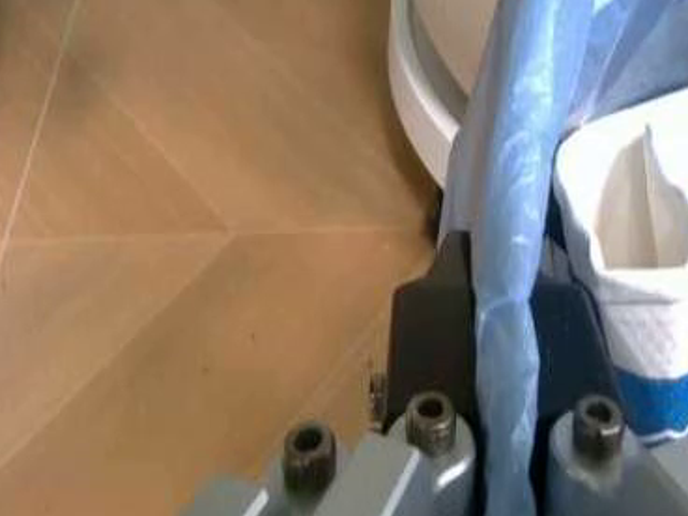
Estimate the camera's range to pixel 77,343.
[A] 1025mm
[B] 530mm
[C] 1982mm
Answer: B
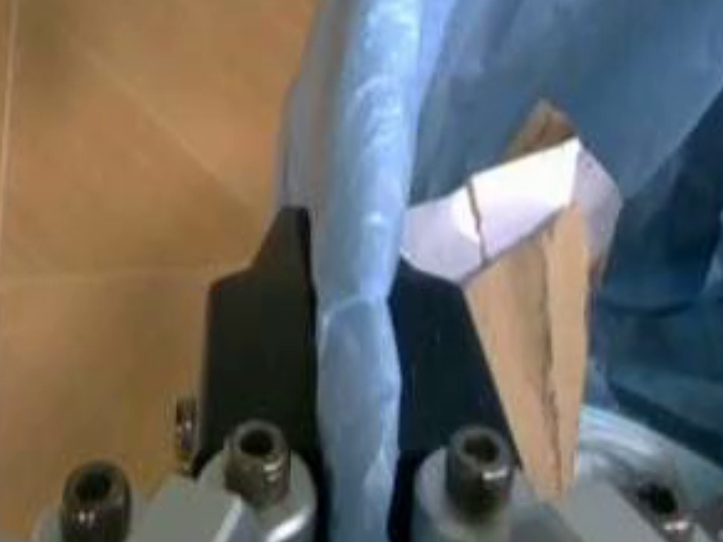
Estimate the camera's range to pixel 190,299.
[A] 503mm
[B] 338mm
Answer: A
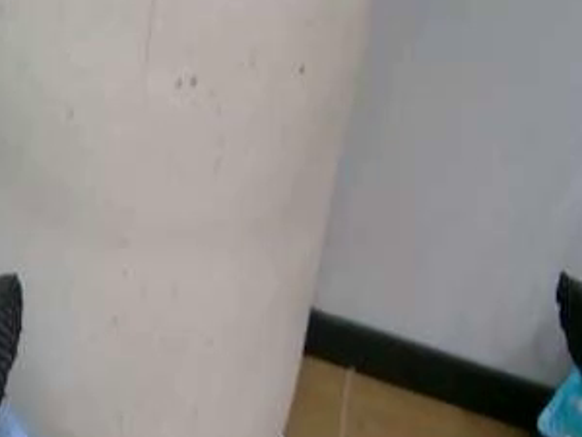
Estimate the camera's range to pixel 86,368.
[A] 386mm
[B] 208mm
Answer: A
